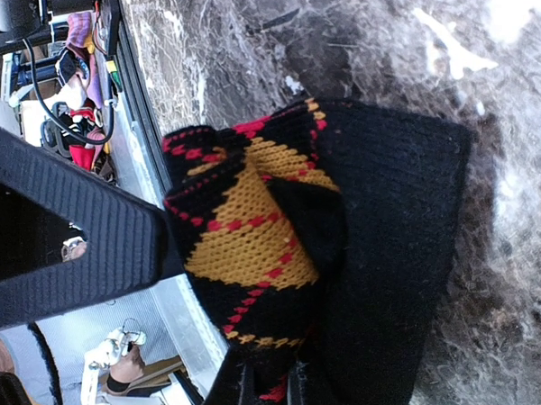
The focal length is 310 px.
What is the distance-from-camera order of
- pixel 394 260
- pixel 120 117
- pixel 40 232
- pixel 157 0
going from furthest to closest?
pixel 120 117 > pixel 157 0 > pixel 40 232 > pixel 394 260

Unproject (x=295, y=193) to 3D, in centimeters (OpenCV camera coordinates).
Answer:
(0.5, -0.2, 6.5)

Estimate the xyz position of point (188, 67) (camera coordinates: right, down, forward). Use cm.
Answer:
(-3.9, -6.4, 13.5)

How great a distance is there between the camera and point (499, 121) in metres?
0.04

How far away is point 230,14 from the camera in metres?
0.10

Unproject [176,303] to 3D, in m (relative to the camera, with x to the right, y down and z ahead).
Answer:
(-0.116, 0.125, 0.356)

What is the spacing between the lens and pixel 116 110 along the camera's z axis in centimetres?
32.4

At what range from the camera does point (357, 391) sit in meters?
0.07

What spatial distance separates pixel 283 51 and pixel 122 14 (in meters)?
0.24

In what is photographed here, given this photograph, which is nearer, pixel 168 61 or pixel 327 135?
pixel 327 135

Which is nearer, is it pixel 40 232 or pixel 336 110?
pixel 336 110

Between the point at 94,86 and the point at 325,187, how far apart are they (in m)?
0.50

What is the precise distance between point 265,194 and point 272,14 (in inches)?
2.17

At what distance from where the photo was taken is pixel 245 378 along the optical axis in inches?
2.49

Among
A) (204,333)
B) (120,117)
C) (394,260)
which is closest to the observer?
(394,260)

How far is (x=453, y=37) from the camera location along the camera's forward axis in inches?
1.67

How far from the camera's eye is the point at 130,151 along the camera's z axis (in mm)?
308

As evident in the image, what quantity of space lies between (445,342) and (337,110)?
0.06 meters

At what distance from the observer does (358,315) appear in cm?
6.5

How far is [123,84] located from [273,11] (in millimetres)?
262

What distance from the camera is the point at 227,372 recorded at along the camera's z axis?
6.5 centimetres

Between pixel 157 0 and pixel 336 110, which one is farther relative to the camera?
pixel 157 0
